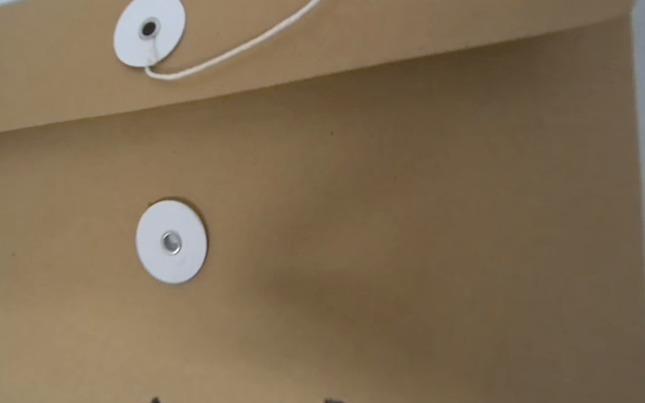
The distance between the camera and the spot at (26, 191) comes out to 5.6 inches.
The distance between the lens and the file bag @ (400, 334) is 5.0 inches.
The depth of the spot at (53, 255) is 5.6 inches.
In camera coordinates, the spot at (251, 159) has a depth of 5.1 inches.
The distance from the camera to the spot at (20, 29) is 5.2 inches.
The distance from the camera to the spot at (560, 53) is 4.7 inches.
